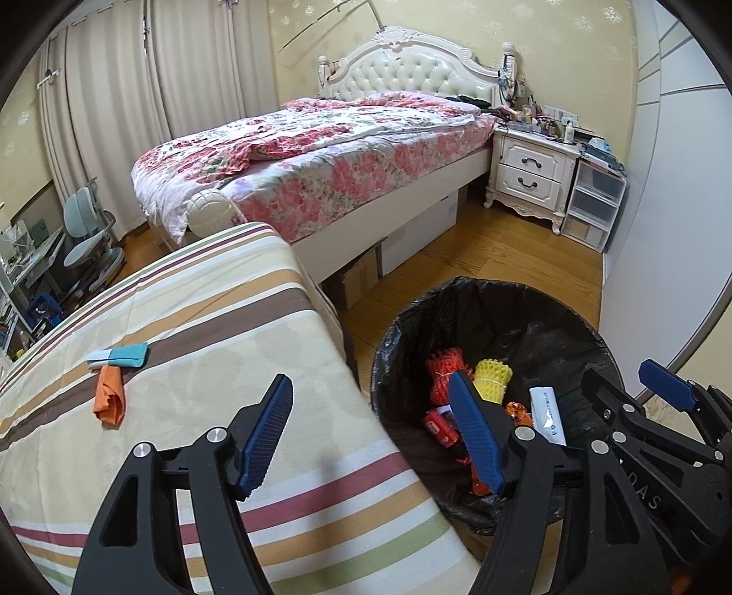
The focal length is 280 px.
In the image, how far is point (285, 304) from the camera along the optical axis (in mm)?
212

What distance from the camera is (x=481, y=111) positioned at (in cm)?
128.1

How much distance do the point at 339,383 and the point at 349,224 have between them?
2.333 ft

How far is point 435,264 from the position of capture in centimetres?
124.9

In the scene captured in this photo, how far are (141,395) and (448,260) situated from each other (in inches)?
50.07

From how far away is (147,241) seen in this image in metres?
1.792

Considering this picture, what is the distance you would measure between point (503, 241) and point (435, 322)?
1.291 metres

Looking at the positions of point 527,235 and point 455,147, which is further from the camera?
point 527,235

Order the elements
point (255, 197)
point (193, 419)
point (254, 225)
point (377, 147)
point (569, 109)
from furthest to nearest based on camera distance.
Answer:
point (569, 109)
point (377, 147)
point (255, 197)
point (254, 225)
point (193, 419)

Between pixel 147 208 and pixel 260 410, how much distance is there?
40.61 inches

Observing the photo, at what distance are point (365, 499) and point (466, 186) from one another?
5.907 ft

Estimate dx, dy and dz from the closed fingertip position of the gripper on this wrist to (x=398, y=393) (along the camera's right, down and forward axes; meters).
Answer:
(0.029, 0.052, 0.145)

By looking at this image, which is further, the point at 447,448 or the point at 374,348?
the point at 374,348

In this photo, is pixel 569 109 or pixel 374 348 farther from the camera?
pixel 569 109

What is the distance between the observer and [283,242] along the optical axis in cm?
29.2

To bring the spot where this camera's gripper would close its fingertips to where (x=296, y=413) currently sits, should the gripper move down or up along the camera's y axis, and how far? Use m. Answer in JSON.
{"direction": "down", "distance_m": 0.025}

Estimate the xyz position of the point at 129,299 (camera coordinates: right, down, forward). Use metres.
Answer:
(-0.276, -0.011, 0.234)

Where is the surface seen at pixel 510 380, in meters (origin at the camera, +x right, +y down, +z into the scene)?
(0.183, 0.093, 0.323)

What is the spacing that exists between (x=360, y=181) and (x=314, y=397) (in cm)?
72.6

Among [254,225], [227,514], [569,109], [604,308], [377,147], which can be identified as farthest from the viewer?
[569,109]

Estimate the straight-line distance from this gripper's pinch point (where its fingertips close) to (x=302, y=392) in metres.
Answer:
0.050

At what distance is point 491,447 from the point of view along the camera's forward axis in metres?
0.071

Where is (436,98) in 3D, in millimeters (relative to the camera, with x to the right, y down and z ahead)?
(397, -1243, 1286)

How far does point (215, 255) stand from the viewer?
276 mm

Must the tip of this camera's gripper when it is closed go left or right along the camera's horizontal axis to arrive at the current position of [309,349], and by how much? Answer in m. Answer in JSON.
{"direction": "left", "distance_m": 0.039}

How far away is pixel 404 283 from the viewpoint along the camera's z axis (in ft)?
3.838

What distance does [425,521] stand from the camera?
10.4 cm
